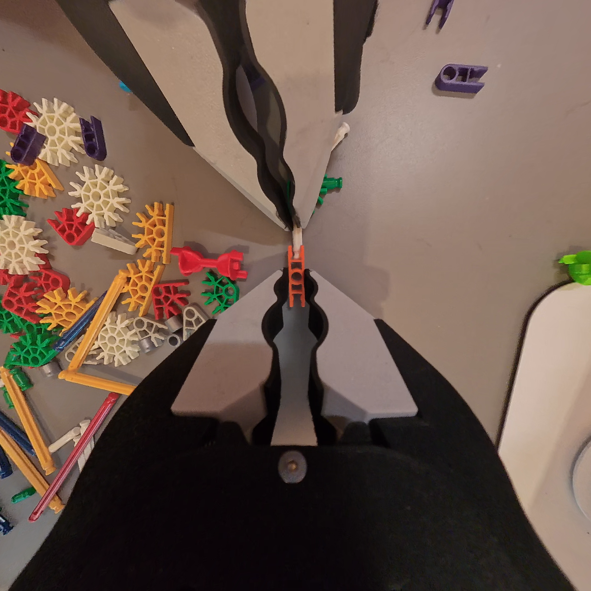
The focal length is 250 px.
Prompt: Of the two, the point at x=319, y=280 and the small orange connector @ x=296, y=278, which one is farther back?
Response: the small orange connector @ x=296, y=278

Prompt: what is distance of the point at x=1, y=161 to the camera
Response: 16.3 centimetres

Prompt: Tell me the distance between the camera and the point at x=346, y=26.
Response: 7.2 centimetres

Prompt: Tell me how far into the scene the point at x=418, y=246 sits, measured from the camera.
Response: 15.0 centimetres

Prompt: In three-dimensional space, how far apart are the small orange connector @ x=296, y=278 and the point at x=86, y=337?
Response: 14.5 centimetres

